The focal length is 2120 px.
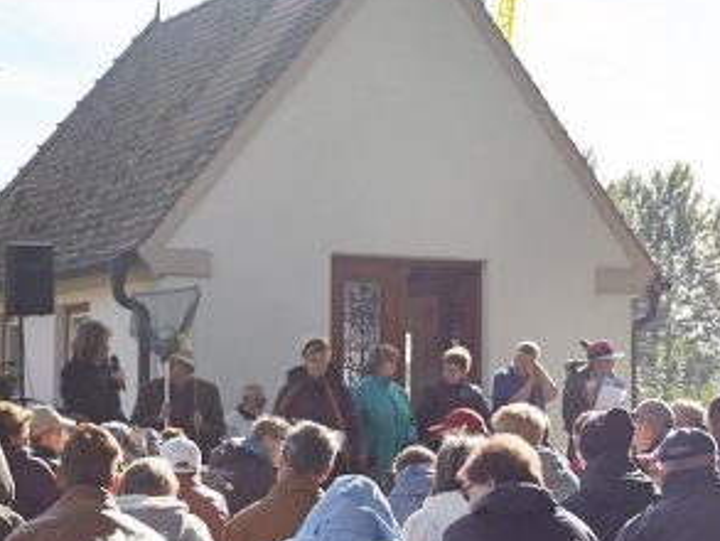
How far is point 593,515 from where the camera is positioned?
31.5ft

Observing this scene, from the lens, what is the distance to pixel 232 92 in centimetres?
2415

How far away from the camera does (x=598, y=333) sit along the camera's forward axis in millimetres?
24062

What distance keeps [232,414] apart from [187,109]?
4.94m

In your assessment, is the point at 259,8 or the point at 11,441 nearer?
the point at 11,441

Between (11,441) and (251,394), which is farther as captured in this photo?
(251,394)

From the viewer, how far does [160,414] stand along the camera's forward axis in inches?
715

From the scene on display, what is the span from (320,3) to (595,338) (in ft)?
16.1

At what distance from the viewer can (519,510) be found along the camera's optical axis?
25.5ft

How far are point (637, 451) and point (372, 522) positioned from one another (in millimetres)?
5342

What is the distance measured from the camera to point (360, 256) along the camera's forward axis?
22.9 m

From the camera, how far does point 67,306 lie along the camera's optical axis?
25.3 m

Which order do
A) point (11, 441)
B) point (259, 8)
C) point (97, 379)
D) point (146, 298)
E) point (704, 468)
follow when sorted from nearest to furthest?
point (704, 468), point (11, 441), point (97, 379), point (146, 298), point (259, 8)

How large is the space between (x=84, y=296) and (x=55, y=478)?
44.6 ft

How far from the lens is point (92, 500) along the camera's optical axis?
8.26 metres

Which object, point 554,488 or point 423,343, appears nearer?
point 554,488

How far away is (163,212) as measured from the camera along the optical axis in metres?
22.1

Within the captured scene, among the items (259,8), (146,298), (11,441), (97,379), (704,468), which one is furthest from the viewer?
(259,8)

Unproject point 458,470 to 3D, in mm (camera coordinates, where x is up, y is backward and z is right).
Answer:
(-831, -8828, 409)

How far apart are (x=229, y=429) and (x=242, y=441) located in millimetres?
7059

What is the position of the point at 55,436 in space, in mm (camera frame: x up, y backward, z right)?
(-943, -12219, -1734)

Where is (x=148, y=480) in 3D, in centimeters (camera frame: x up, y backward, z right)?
(-87, -884, -87)

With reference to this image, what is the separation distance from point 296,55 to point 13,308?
16.0 ft
